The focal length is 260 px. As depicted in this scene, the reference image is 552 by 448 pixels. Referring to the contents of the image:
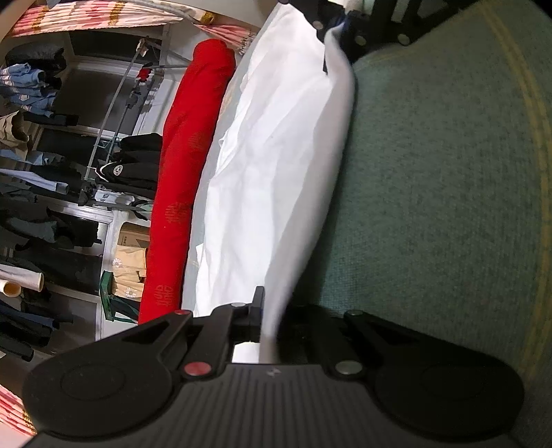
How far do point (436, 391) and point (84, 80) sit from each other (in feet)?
10.51

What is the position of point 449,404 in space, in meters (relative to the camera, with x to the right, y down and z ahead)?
(0.040, 0.039, 0.039)

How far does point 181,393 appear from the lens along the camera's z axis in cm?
4.9

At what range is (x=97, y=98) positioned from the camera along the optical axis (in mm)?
1908

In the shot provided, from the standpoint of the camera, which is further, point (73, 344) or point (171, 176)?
point (73, 344)

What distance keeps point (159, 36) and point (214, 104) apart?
1.85m

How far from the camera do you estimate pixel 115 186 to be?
4.328 ft

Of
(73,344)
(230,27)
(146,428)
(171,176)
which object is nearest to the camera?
(146,428)

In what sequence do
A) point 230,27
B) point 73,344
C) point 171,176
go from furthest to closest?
point 73,344 → point 230,27 → point 171,176

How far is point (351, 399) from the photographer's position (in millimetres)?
48

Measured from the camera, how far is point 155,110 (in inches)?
85.19

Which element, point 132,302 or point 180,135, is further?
point 132,302

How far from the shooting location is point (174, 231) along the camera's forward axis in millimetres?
553

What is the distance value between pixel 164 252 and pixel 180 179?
0.18 m

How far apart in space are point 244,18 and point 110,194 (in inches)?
63.58

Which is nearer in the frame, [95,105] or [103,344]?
[103,344]

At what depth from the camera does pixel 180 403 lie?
0.05 m

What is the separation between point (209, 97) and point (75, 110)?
2.39 meters

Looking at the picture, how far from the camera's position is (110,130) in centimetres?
195.4

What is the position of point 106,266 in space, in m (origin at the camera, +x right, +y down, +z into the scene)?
(-1.558, 0.307, 2.000)

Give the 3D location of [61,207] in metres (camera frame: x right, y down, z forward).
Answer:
(-2.055, -0.250, 1.832)

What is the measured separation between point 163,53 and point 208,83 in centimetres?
189.1

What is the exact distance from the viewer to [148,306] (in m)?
0.53
